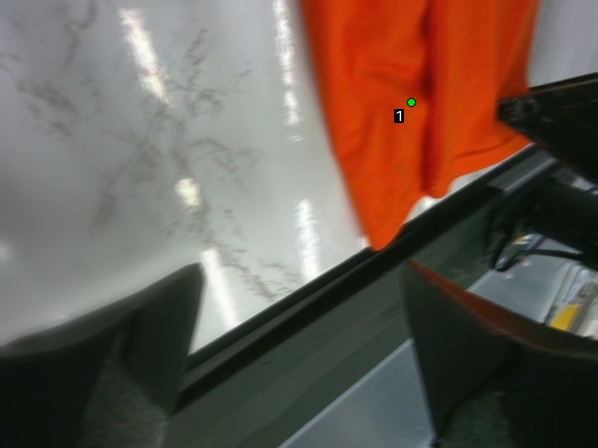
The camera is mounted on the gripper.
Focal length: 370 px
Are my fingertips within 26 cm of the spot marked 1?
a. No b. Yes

b.

